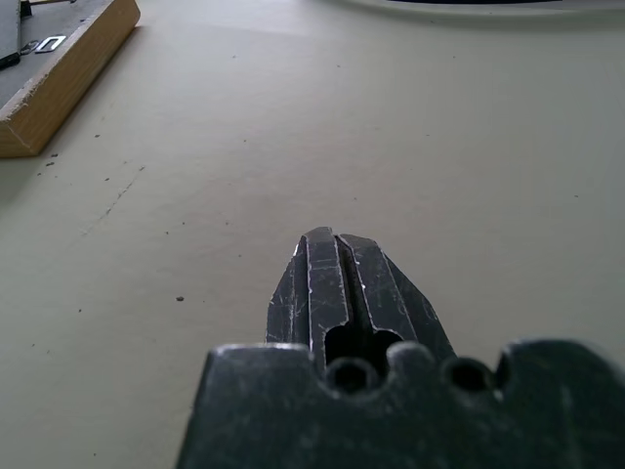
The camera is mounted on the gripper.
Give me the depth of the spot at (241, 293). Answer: Close to 12.6 cm.
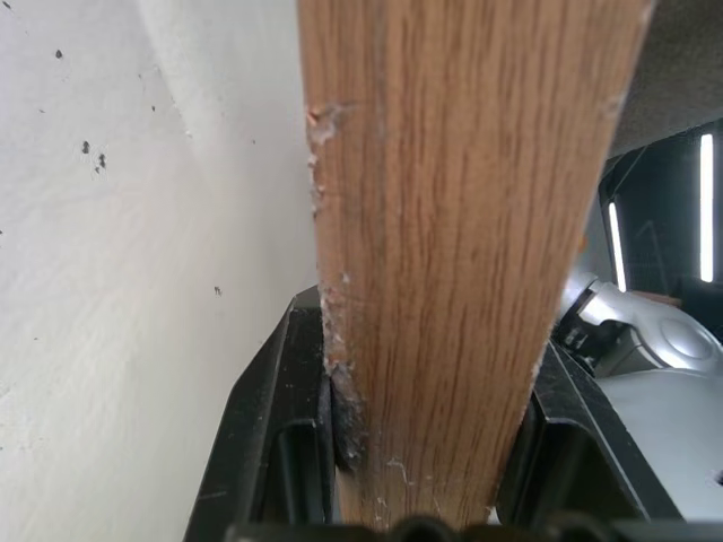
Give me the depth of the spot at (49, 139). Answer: Close to 14.5 cm.
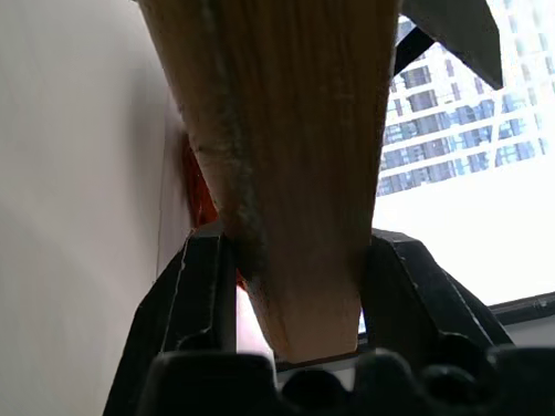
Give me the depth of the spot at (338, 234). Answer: Close to 8.1 cm.
